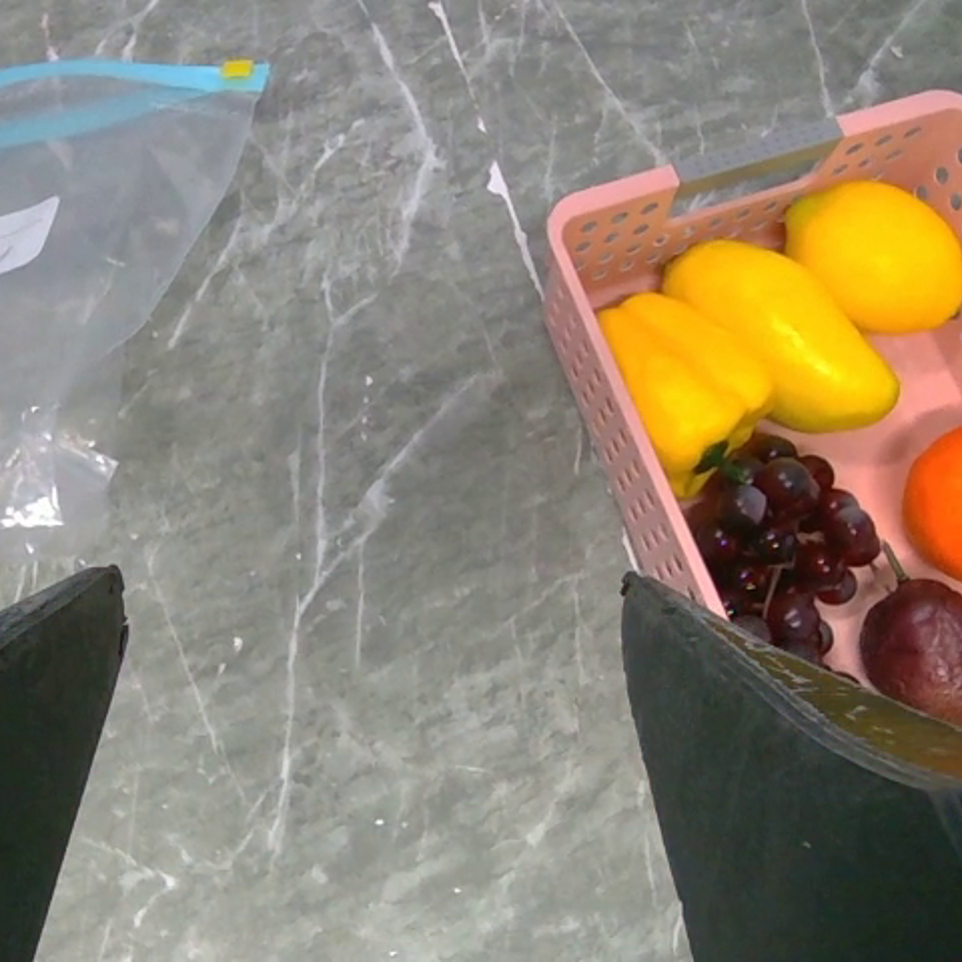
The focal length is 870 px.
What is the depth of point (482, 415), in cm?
43.7
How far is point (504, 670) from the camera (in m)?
0.404
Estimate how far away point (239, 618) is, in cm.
40.5
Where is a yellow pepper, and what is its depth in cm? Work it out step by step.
Location: (698, 381)
Edges: (654, 292), (728, 448)
Size in pixels = √((728 - 654)² + (448 - 292)²) = 173 px
True size ≈ 8.1 cm
Depth = focal length × true size / size in pixels = 870 × 8.1 / 173 = 40.7 cm
